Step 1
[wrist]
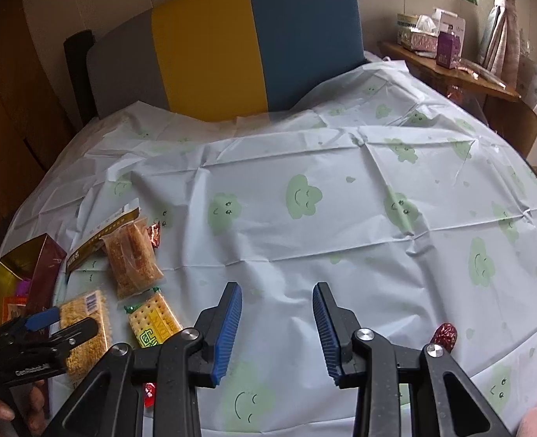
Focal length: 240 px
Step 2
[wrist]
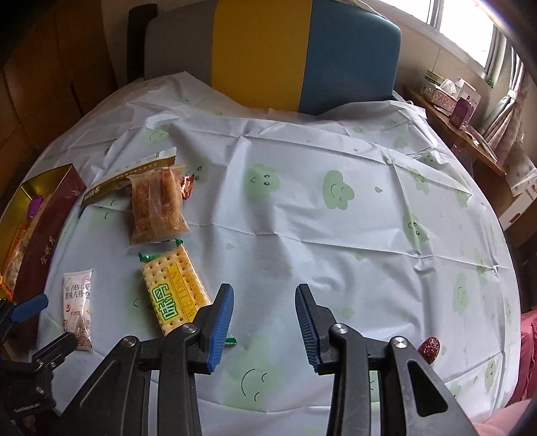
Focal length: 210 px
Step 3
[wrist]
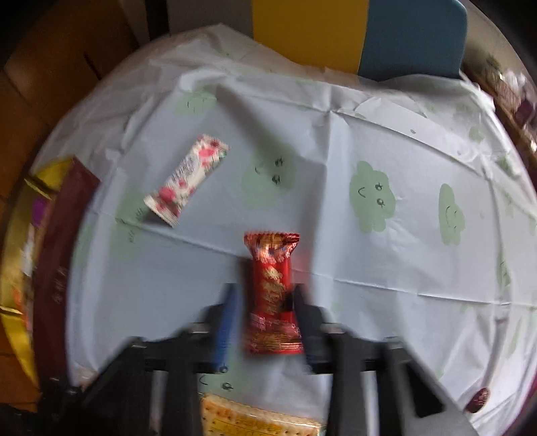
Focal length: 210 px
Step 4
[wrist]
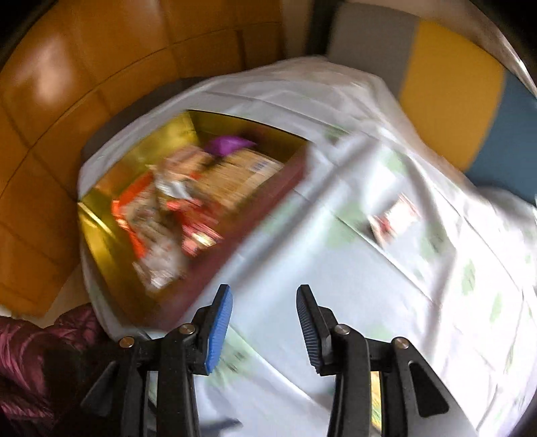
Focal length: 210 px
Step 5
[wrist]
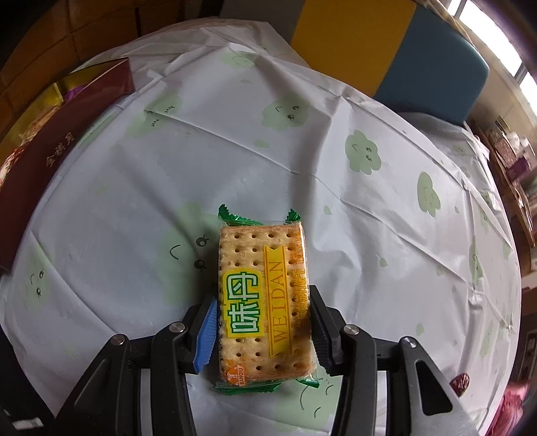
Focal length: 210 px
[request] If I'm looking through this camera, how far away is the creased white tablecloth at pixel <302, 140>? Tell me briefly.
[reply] Depth: 263mm.
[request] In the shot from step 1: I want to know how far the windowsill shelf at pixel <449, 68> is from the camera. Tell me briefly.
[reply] Around 536mm.
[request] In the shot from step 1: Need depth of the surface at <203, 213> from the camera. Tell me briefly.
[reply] I'd say 294mm.
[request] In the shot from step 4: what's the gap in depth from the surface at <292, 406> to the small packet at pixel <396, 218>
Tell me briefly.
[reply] Estimated 80mm.
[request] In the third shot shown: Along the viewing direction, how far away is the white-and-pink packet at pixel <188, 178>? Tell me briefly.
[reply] Somewhere near 165mm.
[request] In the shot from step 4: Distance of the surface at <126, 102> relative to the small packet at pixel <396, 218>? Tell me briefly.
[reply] About 948mm, straight-line.
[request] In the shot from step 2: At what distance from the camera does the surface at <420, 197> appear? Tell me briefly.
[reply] It's about 254mm away.
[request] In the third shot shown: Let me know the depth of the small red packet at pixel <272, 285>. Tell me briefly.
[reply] The depth is 122mm.
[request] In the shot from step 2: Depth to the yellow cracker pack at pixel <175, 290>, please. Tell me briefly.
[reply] 159mm, roughly.
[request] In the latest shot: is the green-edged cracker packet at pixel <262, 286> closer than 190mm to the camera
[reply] yes
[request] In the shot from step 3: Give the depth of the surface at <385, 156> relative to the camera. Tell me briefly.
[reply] Maybe 168mm.
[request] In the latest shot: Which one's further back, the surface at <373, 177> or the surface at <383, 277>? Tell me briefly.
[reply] The surface at <373, 177> sits farther back.
